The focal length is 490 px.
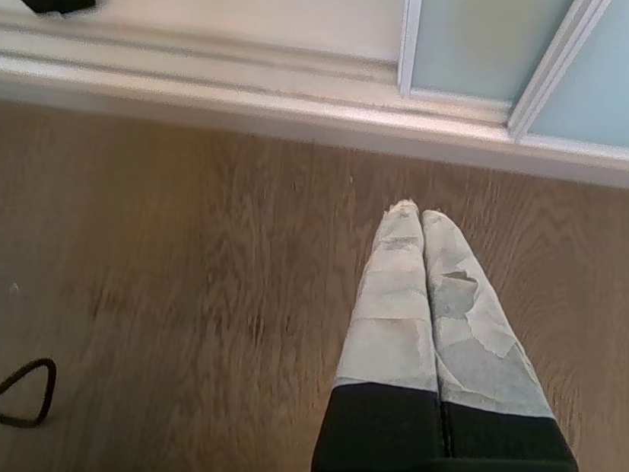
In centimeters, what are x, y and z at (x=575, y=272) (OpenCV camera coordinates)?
(36.7, 5.1, 64.6)

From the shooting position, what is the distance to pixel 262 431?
63.6 cm

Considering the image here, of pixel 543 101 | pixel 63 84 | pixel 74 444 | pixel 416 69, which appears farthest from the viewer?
pixel 63 84

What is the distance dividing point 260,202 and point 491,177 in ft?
1.11

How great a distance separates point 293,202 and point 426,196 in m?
0.19

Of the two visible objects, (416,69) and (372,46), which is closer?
(416,69)

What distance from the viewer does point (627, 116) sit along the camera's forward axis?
0.53m

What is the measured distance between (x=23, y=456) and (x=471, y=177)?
2.311 ft

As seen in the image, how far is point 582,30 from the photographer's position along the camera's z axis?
0.42 metres

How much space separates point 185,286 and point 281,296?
133 mm

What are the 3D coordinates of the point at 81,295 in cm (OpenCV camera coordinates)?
(-31.7, 8.3, 70.6)

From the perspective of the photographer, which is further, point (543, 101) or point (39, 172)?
point (39, 172)

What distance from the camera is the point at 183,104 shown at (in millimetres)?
714

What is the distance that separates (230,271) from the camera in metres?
0.69

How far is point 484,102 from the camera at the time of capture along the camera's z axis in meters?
0.63

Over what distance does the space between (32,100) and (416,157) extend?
58.2 centimetres

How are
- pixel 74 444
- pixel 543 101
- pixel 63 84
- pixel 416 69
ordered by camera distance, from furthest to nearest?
1. pixel 63 84
2. pixel 74 444
3. pixel 416 69
4. pixel 543 101

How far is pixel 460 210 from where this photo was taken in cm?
68.2

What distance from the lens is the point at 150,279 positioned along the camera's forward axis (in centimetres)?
70.2

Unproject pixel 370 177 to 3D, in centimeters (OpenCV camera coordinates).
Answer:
(8.3, -8.6, 71.0)

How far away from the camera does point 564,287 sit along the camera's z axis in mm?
642

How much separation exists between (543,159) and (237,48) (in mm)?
452
